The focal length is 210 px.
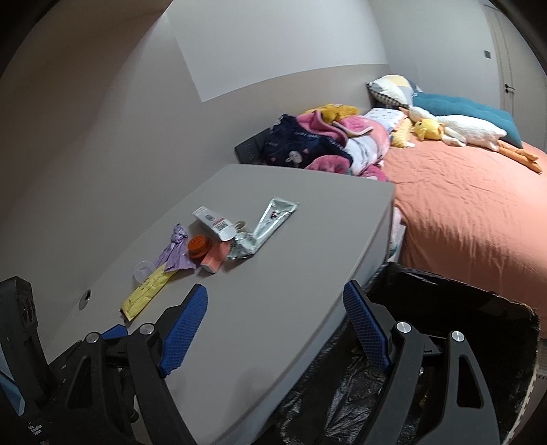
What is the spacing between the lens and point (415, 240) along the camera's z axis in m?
0.644

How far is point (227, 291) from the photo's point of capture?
0.890 ft

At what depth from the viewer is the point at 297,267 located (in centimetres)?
26.7

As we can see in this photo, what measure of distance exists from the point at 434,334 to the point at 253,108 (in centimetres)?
84.5

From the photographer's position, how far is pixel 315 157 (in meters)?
0.580

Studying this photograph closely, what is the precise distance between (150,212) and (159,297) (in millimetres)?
294

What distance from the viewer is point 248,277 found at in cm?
28.0

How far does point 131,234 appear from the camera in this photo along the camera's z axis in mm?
468

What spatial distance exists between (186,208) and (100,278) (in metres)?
0.311

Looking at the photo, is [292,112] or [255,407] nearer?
[255,407]

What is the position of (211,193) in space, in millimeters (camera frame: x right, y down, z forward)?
(-163, -93, 516)

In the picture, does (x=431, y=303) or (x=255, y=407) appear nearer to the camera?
(x=255, y=407)

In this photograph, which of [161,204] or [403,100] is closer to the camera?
[161,204]

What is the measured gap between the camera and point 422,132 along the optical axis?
0.966 meters

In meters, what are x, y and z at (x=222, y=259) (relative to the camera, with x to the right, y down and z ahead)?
(-0.080, 0.046, 0.315)

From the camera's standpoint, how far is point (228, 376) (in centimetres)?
18.2

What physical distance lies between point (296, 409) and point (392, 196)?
36.8 cm

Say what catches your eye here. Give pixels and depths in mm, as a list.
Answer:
- black-lined bin (444, 307): 266 mm
